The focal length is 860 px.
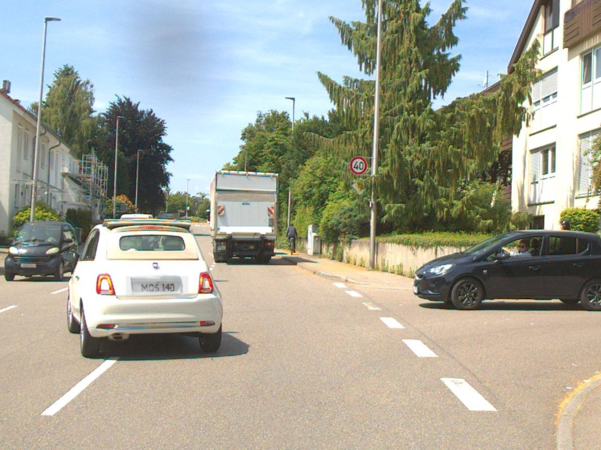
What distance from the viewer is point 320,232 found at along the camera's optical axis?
39.1 metres

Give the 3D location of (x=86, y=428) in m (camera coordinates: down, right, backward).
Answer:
(1.46, -1.60, -6.54)

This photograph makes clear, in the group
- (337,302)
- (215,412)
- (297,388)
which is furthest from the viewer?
(337,302)

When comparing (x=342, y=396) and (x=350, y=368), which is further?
(x=350, y=368)

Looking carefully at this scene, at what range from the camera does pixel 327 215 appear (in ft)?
125

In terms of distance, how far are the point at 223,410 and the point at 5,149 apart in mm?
38697

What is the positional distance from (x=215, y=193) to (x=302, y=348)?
81.3 feet

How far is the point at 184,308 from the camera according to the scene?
9810 millimetres

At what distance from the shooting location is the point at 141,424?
6727mm

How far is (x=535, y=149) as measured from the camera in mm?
34548

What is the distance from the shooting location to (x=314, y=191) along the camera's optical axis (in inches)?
1644

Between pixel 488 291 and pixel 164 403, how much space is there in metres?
10.1

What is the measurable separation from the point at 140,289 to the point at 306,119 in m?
54.7

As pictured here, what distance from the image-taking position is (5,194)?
1689 inches

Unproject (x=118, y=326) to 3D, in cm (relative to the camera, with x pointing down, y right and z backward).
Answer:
(108, -202, -970)

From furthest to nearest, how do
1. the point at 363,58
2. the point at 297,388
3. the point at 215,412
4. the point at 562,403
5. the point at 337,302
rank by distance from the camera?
the point at 363,58, the point at 337,302, the point at 297,388, the point at 562,403, the point at 215,412

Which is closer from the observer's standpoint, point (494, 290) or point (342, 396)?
point (342, 396)

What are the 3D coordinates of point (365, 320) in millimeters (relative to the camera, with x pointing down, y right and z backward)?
(1513, 1077, -14211)

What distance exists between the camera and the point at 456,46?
35.0 meters

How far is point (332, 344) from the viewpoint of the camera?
11128 mm

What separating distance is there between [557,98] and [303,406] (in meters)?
27.3

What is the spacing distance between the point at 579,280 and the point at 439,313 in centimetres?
290

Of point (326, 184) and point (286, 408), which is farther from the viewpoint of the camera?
point (326, 184)
